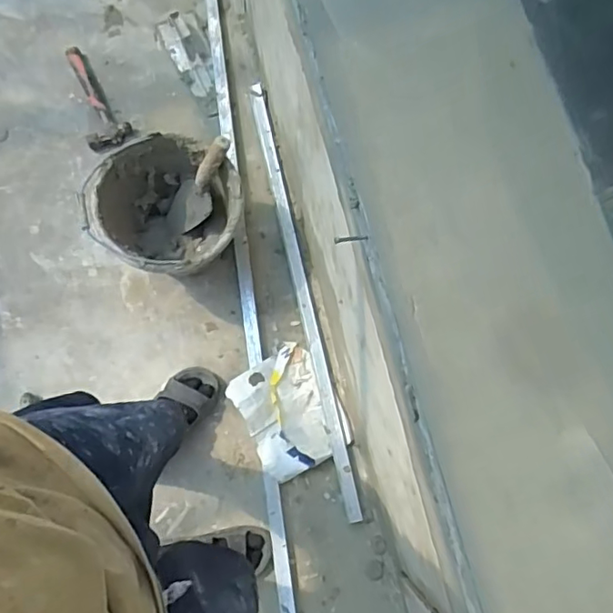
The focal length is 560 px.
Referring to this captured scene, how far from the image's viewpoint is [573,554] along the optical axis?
0.441m

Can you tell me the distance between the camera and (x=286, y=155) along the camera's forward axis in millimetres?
1236

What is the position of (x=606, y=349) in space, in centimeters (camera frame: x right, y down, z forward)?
(25.0, 3.6, 46.6)

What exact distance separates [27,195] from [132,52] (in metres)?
0.432

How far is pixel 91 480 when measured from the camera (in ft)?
1.472

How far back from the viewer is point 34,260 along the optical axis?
49.21 inches

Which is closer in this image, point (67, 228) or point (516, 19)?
point (516, 19)

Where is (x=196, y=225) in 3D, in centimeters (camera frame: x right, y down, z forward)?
(-24.4, -18.1, 124.4)

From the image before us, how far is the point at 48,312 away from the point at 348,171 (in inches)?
37.15

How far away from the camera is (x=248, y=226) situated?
1299 mm

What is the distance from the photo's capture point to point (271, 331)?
1.238 metres

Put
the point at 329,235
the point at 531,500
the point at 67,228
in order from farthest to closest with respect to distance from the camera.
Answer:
1. the point at 67,228
2. the point at 329,235
3. the point at 531,500

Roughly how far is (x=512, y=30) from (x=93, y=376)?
1.028 m

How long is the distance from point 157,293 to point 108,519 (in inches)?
34.00

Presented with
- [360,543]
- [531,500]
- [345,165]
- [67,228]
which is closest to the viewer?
[531,500]

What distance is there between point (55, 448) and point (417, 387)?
11.82 inches

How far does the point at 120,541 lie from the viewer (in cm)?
42.4

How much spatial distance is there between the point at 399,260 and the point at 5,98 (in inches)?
50.94

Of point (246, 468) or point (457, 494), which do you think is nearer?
point (457, 494)

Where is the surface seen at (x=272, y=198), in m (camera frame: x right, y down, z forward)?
(-0.079, -0.251, 1.302)

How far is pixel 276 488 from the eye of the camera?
45.22 inches

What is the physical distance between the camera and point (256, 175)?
1315 millimetres

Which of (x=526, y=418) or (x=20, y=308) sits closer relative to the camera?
(x=526, y=418)
